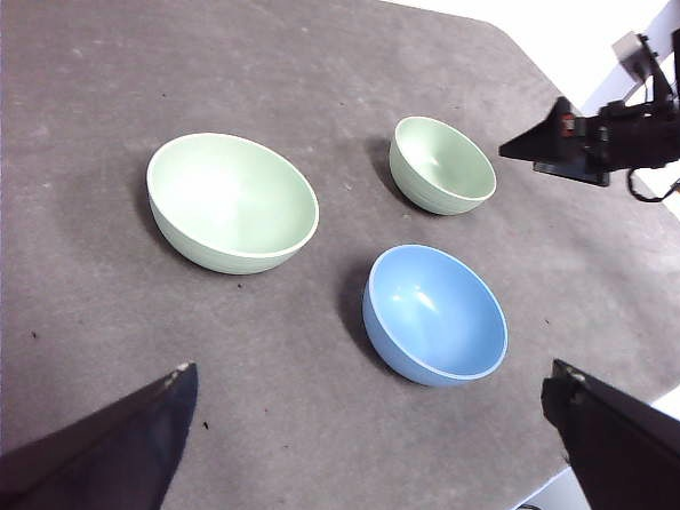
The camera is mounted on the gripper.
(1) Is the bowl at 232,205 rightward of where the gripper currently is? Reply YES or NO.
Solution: NO
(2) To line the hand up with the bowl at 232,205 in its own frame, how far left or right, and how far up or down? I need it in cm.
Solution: left by 12.9 and down by 3.4
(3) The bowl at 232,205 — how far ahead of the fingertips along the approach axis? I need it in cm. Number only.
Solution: 35.0
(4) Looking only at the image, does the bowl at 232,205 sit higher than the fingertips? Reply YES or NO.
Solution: YES
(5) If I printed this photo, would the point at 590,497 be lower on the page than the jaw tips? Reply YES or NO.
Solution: YES
